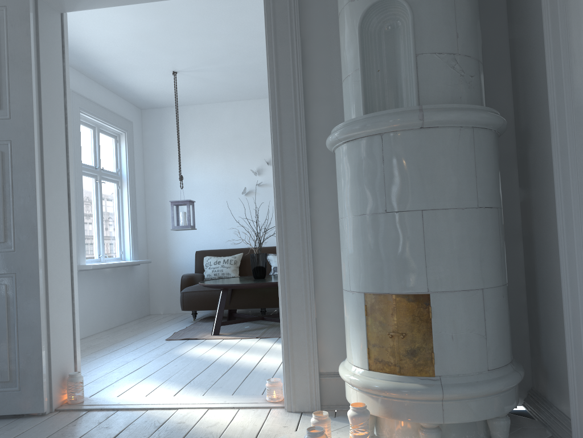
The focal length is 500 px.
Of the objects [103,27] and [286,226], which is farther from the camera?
[103,27]

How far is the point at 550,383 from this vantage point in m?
2.21

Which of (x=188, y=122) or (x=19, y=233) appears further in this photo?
(x=188, y=122)

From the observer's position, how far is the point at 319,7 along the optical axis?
2641 mm

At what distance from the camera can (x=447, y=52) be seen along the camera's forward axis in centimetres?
201

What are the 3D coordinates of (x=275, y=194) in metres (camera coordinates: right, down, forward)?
(-0.08, -0.18, 2.63)

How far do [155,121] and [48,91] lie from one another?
13.5 ft

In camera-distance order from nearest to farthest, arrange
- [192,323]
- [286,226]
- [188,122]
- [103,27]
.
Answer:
[286,226] → [103,27] → [192,323] → [188,122]

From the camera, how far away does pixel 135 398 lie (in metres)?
2.90

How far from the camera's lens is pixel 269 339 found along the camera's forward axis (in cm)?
456

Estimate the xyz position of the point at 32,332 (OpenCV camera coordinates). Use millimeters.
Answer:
(-1383, 557, 2697)

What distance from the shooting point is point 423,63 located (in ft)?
6.55

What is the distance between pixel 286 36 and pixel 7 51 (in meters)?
1.53

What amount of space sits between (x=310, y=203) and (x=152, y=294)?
15.8 ft

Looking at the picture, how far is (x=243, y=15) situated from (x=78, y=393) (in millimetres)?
3204

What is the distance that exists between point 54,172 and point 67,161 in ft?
0.62

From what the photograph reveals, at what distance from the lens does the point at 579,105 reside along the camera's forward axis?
166 centimetres

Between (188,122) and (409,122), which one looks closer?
(409,122)

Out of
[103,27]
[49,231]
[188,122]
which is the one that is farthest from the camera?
[188,122]

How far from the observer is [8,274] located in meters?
2.71

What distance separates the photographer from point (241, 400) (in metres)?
2.74

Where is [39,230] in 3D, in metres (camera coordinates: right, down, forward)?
(-1.37, 0.01, 2.74)

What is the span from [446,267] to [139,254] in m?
5.38
